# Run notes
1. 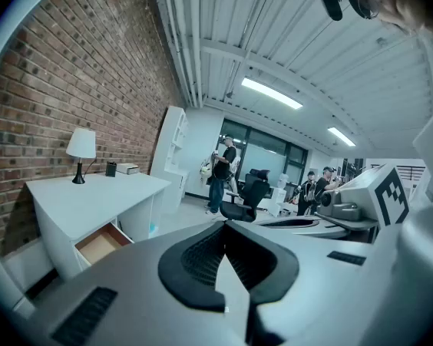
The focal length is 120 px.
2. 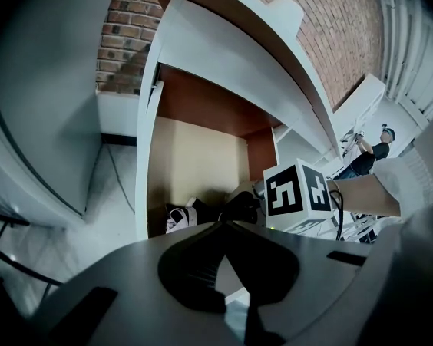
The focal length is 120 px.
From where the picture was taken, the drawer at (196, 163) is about 0.3 metres away.
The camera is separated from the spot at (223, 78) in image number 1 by 2.1 metres.
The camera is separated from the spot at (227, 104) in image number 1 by 3.1 metres.
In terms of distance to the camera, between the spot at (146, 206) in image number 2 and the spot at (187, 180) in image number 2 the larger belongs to the spot at (187, 180) in image number 2.
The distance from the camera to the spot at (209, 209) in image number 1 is 2.7 metres.
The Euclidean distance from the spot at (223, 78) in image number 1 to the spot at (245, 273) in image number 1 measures 2.9 metres.
